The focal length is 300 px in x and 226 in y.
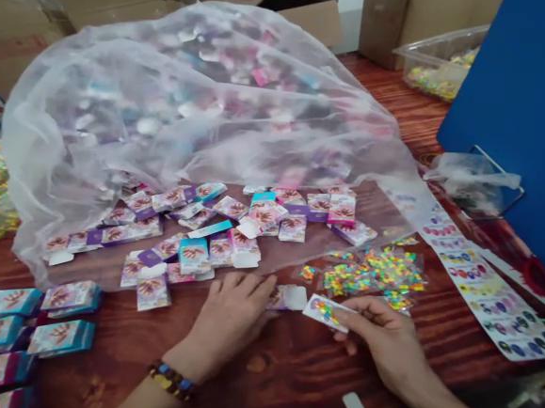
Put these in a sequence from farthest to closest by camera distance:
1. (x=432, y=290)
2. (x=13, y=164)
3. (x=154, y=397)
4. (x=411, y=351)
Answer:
1. (x=13, y=164)
2. (x=432, y=290)
3. (x=411, y=351)
4. (x=154, y=397)

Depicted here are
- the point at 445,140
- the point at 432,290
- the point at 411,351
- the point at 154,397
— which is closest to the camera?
the point at 154,397

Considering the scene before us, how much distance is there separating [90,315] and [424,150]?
2.330 feet

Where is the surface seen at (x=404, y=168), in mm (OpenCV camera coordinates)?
(233, -84, 520)

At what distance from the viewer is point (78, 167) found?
21.36 inches

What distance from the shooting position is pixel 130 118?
575 millimetres

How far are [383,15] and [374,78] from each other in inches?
8.52

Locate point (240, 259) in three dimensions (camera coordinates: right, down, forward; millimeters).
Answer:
(-49, 109, 444)

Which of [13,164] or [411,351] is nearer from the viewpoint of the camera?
[411,351]

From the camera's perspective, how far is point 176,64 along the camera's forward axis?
621mm

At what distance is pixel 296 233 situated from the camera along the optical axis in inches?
18.77

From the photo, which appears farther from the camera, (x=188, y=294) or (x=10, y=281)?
(x=10, y=281)

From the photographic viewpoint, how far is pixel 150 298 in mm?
410

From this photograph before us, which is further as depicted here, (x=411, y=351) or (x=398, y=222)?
(x=398, y=222)

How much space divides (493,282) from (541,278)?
0.062m

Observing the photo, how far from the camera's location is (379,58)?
0.956m

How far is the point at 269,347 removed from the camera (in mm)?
378

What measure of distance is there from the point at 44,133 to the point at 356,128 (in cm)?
58.1

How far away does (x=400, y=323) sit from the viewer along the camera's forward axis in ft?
1.053

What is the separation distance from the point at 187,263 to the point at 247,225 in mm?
117

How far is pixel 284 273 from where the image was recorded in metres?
0.445

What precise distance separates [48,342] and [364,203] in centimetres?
52.8

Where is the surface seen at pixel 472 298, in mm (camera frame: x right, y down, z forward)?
(264, 165, 396)
